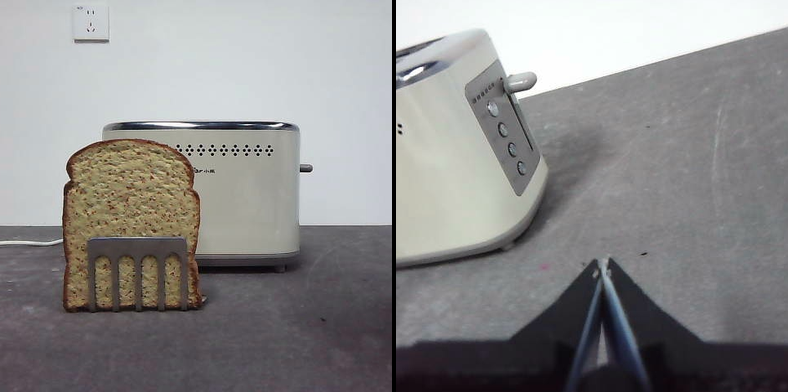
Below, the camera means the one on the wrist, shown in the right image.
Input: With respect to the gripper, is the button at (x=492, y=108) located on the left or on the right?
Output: Left.
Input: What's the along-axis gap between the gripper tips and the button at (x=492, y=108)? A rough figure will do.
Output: 0.24 meters.
